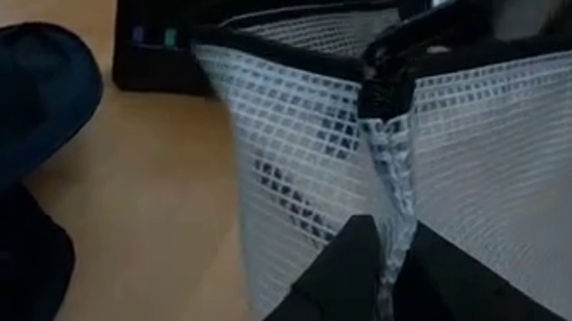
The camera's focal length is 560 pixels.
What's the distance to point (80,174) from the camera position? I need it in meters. around 0.382 m
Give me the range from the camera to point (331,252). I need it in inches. around 3.3 in
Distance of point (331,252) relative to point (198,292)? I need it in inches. around 10.0 in
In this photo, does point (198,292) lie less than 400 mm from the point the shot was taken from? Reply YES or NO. YES
